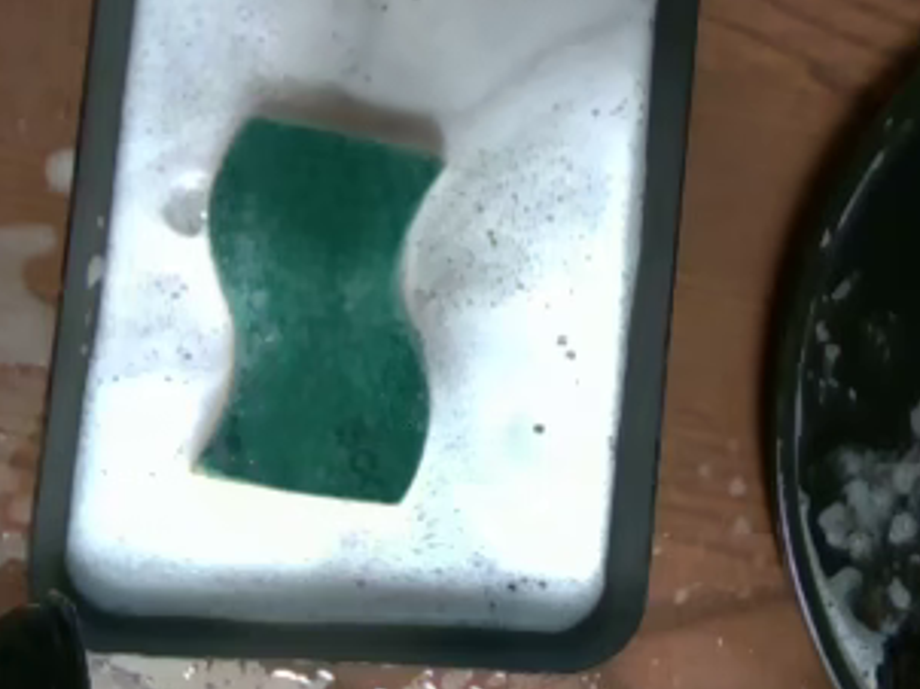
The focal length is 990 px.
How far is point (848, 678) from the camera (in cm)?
35.7
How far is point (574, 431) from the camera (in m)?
0.334
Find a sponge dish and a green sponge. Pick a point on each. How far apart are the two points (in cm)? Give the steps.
Sponge dish: at (99, 211), depth: about 31.1 cm
Green sponge: at (318, 309), depth: about 30.7 cm
Difference in the image plane: about 7.6 cm
Depth difference = 31.1 - 30.7 = 0.4 cm
Total distance = sqrt(difference in the image plane^2 + depth difference^2) = sqrt(7.6^2 + 0.4^2) = 7.6 cm
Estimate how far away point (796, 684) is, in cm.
36.4
